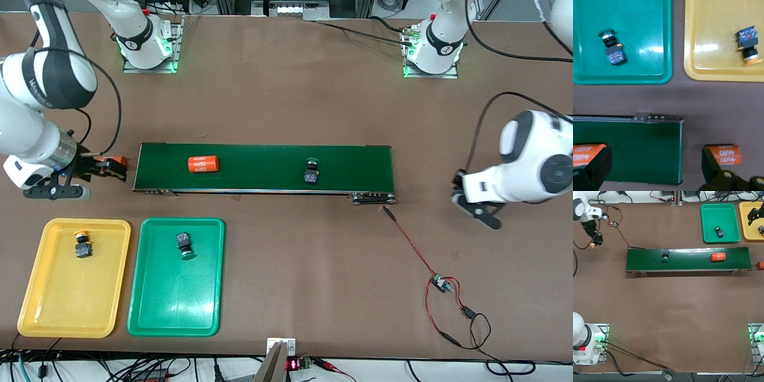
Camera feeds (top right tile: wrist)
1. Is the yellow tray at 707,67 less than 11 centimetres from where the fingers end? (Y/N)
N
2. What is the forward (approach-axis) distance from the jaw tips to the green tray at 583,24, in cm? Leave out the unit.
23.5
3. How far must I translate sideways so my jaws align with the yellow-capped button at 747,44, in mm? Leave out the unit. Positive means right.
183
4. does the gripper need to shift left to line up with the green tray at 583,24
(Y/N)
Y
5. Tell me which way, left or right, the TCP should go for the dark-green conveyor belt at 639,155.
left
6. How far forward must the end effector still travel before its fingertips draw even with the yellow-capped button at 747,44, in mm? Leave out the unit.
181
